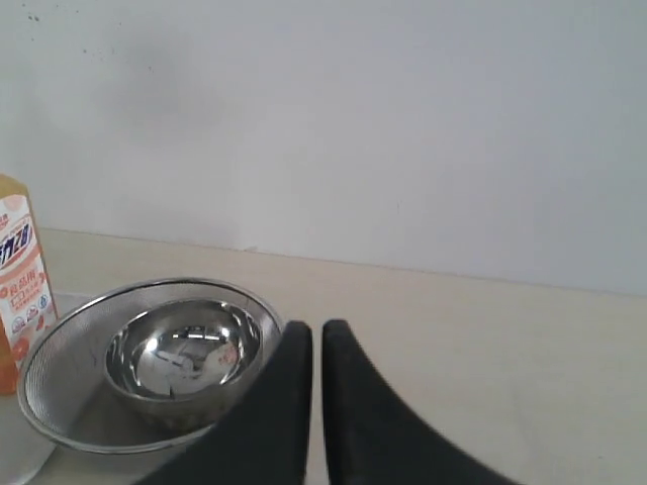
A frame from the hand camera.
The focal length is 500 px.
The camera is separated from the surface at (x=452, y=418) by 46.5 centimeters.
From the lens, the surface at (x=109, y=151) is about 71.2 centimeters away.
In terms of distance to the camera, between the surface at (x=117, y=394) and the surface at (x=629, y=271) the larger belongs to the surface at (x=629, y=271).
